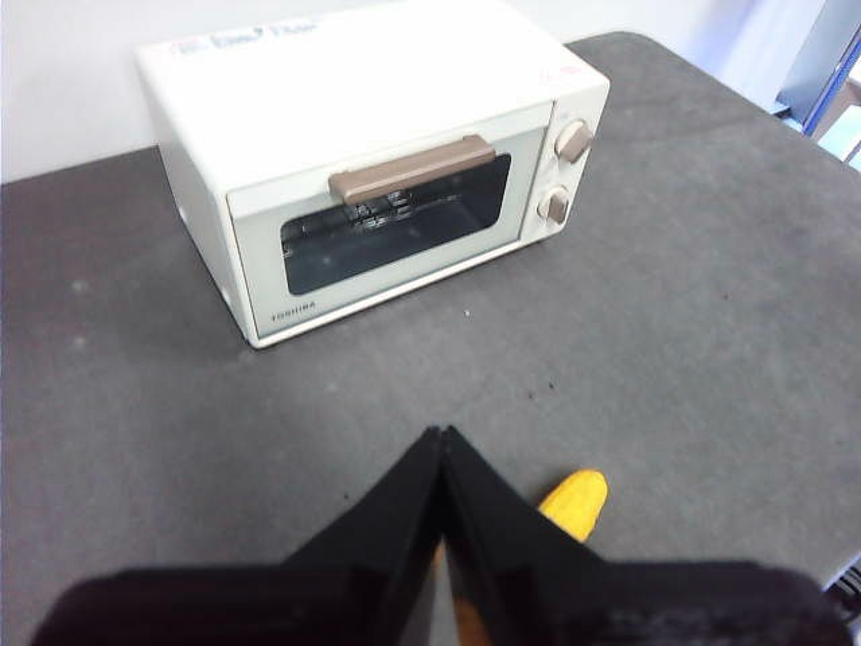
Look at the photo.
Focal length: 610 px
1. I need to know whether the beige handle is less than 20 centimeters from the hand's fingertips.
No
